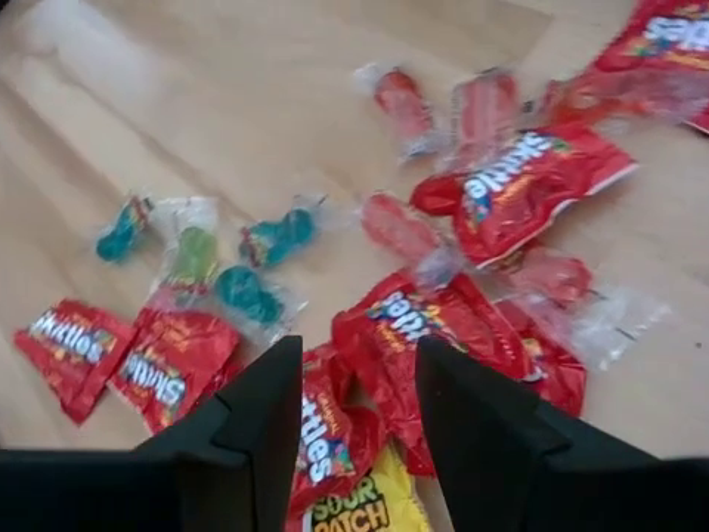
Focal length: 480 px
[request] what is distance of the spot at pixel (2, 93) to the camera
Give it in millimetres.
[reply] 450mm
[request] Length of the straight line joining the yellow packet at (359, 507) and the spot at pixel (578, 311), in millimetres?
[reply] 125mm
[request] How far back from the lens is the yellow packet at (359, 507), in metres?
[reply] 0.205m
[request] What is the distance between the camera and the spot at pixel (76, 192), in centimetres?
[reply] 36.1cm
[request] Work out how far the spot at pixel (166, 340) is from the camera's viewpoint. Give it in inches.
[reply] 10.7in
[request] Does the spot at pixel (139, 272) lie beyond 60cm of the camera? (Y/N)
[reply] N
